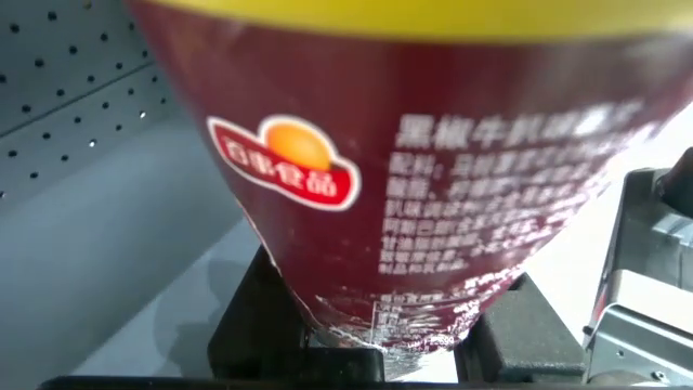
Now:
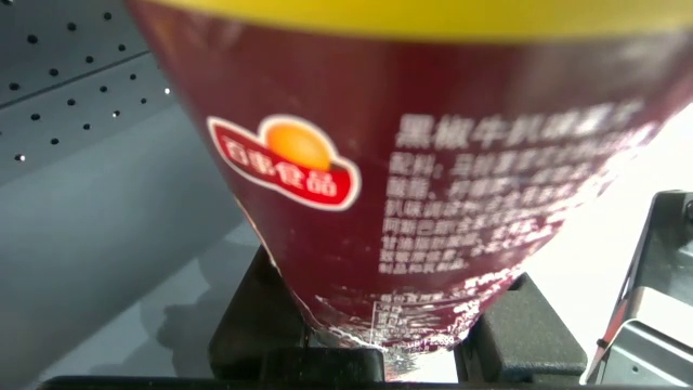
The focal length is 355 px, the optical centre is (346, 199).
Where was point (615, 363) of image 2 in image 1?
[601, 349]
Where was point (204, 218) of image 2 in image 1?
[165, 257]
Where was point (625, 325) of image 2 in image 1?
[607, 310]
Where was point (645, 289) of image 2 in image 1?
[623, 272]
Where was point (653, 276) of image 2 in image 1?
[629, 258]
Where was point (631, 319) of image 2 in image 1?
[613, 303]
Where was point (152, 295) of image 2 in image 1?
[113, 346]
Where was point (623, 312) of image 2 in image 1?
[604, 297]
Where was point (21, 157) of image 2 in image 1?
out of view
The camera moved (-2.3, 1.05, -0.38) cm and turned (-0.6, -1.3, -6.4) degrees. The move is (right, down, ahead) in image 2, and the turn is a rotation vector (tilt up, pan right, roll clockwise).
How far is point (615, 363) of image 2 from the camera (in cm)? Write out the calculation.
Match in image 1: (601, 349)
Lens distortion: small
Corrected for the turn = (601, 349) rotated by (0.6, 1.3, 6.4) degrees = (594, 375)
Parallax in x = 594 − 615 = -21 px
Pixels from centre = 594 − 346 = 248 px
Depth = (focal length × move right − pixels from centre × move ahead) ÷ parallax = (355 × (-2.3) − 248 × (-0.38)) ÷ (-21) = (-816.5 − (-94.24)) ÷ (-21) = -722.26 ÷ (-21) = 34.4 cm
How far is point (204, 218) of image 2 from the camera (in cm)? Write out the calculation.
Match in image 1: (165, 257)
Lens distortion: small
Corrected for the turn = (165, 257) rotated by (0.6, 1.3, 6.4) degrees = (170, 233)
Parallax in x = 170 − 204 = -34 px
Pixels from centre = 170 − 346 = -176 px
Depth = (focal length × move right − pixels from centre × move ahead) ÷ parallax = (355 × (-2.3) − (-176) × (-0.38)) ÷ (-34) = (-816.5 − 66.88) ÷ (-34) = -883.38 ÷ (-34) = 26.0 cm
